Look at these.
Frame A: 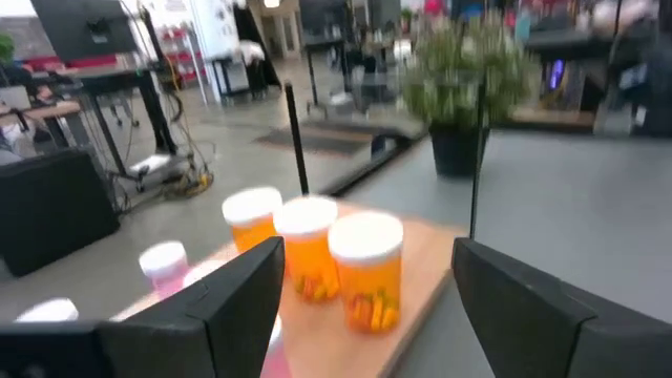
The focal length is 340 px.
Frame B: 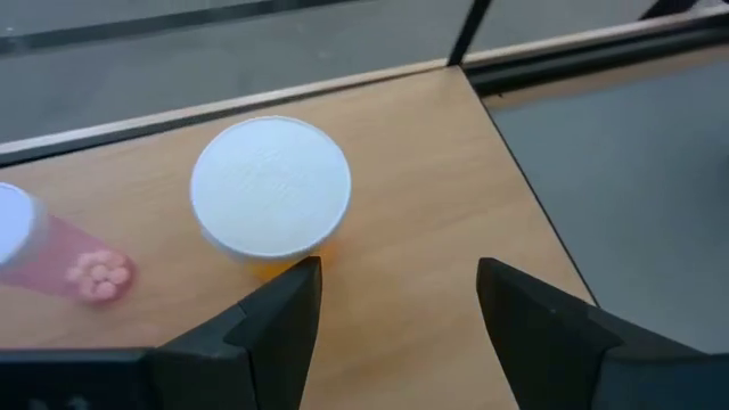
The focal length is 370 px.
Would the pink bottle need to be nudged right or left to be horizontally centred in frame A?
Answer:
right
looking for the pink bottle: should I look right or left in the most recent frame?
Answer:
left
